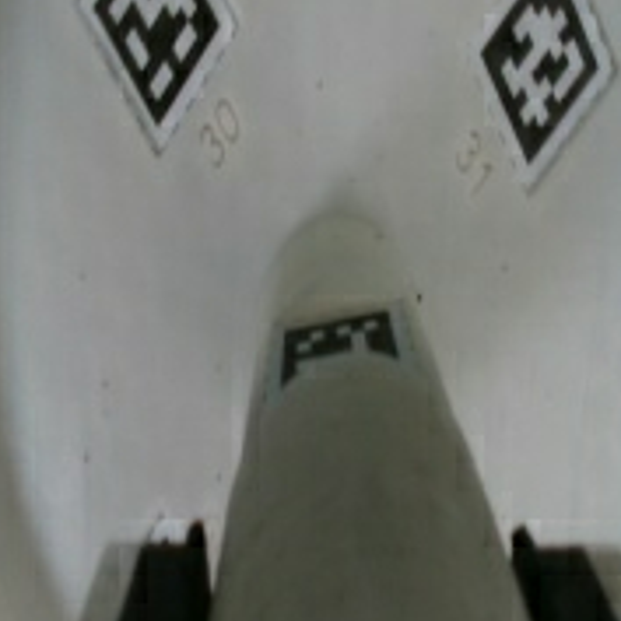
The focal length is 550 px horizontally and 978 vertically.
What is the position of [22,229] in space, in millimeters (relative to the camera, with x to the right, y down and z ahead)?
(-67, -11, 131)

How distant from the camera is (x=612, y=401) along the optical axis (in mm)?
139

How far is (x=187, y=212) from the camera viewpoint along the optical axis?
0.131 m

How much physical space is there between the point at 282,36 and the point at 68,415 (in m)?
0.075

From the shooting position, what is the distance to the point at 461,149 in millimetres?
129

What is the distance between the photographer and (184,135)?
0.128 metres

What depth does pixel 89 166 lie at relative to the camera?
129 millimetres

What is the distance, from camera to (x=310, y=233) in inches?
5.11

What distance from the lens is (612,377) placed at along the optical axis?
138mm

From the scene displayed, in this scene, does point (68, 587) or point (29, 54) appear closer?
point (29, 54)

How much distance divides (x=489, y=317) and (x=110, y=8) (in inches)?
3.82

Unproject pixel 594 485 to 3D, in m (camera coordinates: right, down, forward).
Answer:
(0.073, 0.025, 0.143)

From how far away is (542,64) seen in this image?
0.126 metres

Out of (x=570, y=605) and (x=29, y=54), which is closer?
(x=570, y=605)

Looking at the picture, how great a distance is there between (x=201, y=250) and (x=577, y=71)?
0.090 meters

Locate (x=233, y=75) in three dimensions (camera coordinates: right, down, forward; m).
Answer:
(-0.018, -0.030, 0.125)

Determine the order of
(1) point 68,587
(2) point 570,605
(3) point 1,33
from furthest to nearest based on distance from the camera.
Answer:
(1) point 68,587, (3) point 1,33, (2) point 570,605

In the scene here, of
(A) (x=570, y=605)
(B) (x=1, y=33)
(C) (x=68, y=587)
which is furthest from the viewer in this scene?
(C) (x=68, y=587)

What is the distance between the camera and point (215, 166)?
0.423ft

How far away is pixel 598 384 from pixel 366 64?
2.90 inches

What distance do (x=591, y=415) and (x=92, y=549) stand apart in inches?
5.08

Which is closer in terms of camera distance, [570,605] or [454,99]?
[570,605]

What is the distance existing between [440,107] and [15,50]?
3.74 inches
